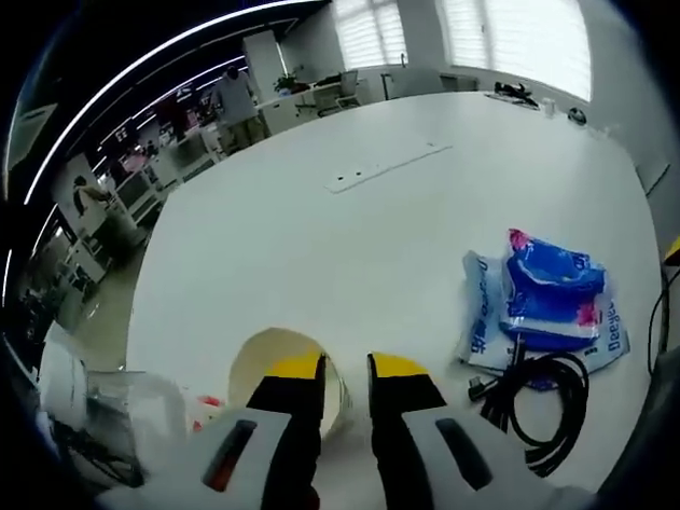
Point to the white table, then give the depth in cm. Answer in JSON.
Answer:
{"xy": [318, 236], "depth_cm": 29.8}

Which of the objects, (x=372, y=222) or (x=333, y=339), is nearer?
(x=333, y=339)

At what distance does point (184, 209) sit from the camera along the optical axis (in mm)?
517

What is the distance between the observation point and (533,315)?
0.457 ft

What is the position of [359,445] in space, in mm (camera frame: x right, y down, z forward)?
(14, 146, 128)

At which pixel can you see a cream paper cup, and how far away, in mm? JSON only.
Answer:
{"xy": [252, 360], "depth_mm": 117}

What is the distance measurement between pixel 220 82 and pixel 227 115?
43.6 cm

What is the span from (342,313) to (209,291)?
0.19 meters

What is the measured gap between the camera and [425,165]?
1.222 ft

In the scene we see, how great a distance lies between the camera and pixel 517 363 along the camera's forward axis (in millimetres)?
114

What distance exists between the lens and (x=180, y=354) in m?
0.21

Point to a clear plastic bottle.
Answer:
(134, 408)

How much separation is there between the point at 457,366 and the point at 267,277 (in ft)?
0.75

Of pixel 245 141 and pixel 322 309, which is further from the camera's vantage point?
pixel 245 141

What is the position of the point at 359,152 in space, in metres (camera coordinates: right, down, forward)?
(0.042, -0.226, 0.466)

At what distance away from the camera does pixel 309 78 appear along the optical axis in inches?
163.42

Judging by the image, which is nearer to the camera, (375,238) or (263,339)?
(263,339)

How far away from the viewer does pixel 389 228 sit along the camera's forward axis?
28.0 centimetres

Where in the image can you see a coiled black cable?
(532, 402)

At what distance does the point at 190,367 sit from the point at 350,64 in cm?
484.0

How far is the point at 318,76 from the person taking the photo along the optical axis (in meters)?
3.94
